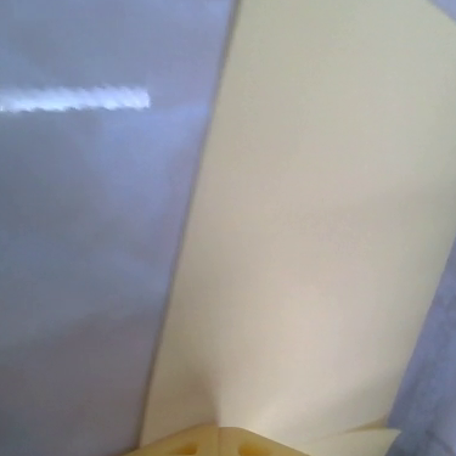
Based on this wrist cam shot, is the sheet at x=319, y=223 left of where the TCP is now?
no
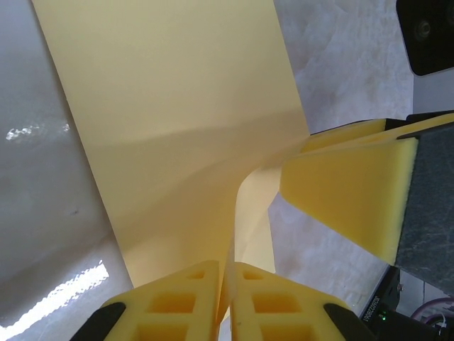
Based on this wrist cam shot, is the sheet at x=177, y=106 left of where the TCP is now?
yes
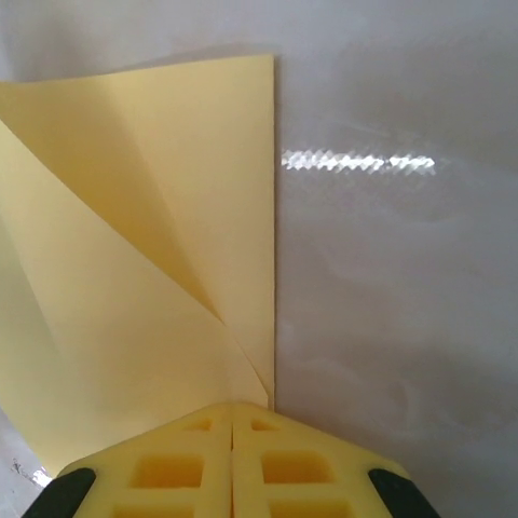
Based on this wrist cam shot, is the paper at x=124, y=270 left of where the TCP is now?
yes
